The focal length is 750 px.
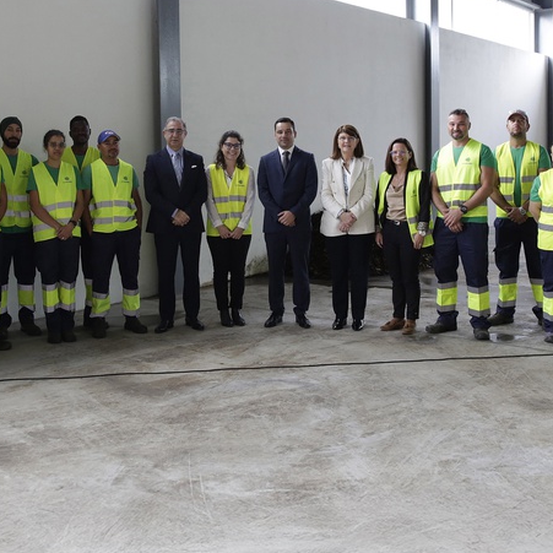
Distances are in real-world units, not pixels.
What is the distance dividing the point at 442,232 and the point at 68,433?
306cm

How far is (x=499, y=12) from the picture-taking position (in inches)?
518

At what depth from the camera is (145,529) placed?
2.77 meters

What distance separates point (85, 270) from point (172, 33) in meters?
2.44

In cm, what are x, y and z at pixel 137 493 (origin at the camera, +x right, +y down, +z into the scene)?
(-55, 85, 304)

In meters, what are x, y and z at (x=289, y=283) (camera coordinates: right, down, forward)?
(0.14, 0.07, 7.91)

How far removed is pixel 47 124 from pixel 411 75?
20.0 feet

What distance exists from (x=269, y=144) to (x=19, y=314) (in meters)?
3.44

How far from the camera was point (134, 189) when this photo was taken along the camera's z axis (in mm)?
5590

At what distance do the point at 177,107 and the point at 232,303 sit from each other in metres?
2.05

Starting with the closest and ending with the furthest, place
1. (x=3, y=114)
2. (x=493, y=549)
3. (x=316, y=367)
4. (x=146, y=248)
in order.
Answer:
(x=493, y=549), (x=316, y=367), (x=3, y=114), (x=146, y=248)

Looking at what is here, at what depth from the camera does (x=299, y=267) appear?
579 centimetres

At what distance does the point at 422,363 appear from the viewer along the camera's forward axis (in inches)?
190

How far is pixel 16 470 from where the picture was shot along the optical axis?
10.7 ft

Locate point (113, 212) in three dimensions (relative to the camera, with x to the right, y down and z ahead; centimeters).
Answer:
(-118, -46, 543)

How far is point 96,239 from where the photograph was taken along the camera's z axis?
5472 mm

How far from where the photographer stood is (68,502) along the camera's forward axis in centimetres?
297

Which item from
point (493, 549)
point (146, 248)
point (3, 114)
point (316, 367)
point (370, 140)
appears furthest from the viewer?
point (370, 140)

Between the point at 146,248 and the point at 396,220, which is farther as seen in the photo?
the point at 146,248

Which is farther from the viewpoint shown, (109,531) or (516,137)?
(516,137)

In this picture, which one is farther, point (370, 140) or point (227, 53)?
point (370, 140)

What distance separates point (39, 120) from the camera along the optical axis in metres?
5.87

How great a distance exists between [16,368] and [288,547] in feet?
8.87
